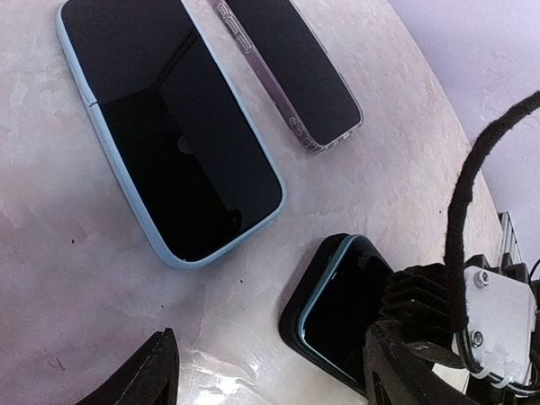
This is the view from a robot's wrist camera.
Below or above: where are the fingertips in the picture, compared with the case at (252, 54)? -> below
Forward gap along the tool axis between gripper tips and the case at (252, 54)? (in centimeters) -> 14.7cm
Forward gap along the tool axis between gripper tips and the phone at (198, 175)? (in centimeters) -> 6.7cm
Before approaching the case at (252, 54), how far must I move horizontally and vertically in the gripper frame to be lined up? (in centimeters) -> 0.9cm left / 8.1cm up
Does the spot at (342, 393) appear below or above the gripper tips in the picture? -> below
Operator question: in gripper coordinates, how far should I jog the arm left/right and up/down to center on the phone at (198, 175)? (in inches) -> 1.2in left / 1.2in up
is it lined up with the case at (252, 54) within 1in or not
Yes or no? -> no
